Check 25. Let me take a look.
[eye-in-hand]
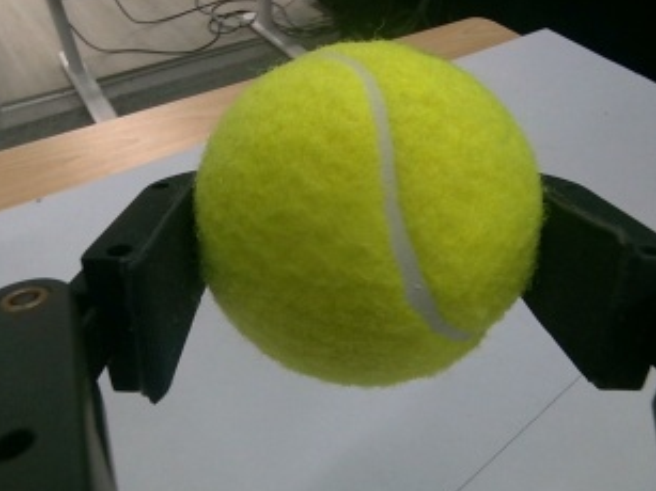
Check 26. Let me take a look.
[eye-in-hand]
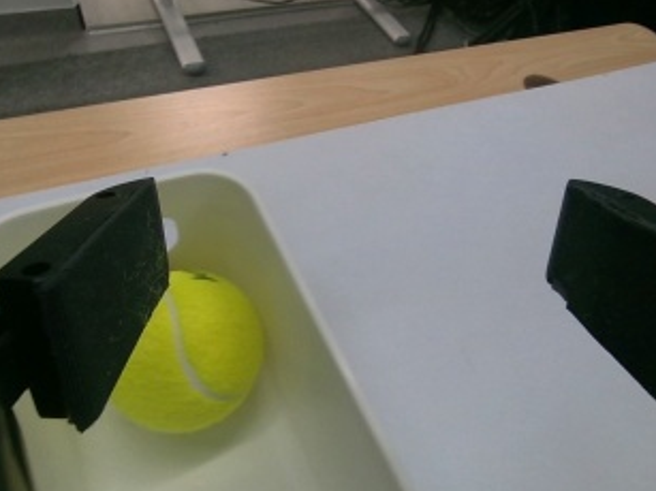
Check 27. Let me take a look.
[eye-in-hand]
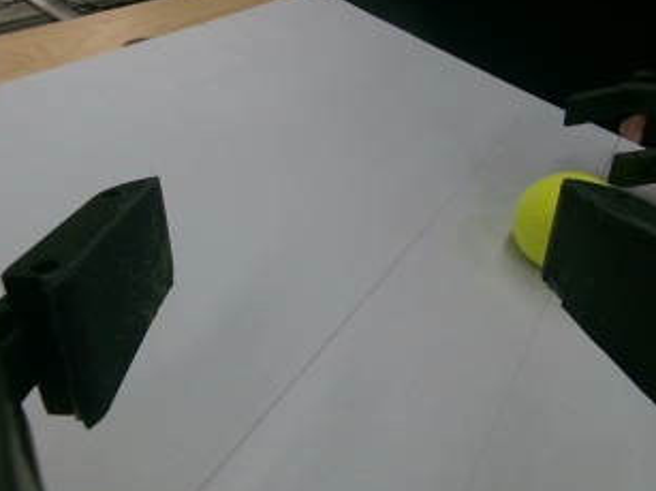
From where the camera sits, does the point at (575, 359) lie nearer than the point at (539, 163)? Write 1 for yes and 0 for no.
1
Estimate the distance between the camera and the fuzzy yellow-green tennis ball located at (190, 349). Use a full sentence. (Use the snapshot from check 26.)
The camera is 17cm from the fuzzy yellow-green tennis ball located at (190, 349).
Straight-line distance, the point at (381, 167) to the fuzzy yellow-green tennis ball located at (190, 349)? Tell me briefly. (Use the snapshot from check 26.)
approx 21cm
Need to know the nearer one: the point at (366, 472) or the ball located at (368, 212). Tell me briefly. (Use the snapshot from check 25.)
The ball located at (368, 212) is in front.
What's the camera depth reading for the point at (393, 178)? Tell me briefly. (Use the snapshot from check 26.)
I'd say 33cm.
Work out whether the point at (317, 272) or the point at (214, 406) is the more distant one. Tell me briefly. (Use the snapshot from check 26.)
the point at (317, 272)
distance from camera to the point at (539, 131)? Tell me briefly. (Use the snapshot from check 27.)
Roughly 46cm.
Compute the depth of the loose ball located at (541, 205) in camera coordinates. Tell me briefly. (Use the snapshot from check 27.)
Depth: 29cm.
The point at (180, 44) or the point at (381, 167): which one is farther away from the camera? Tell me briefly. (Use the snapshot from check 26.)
The point at (180, 44) is farther.
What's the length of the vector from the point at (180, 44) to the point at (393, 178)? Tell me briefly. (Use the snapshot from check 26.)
Around 139cm.
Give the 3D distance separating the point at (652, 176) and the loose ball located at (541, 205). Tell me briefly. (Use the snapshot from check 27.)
About 8cm apart.
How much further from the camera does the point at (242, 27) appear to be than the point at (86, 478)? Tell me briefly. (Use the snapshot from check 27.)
29cm behind.
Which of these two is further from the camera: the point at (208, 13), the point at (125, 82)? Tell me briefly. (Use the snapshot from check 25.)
The point at (208, 13) is further away.
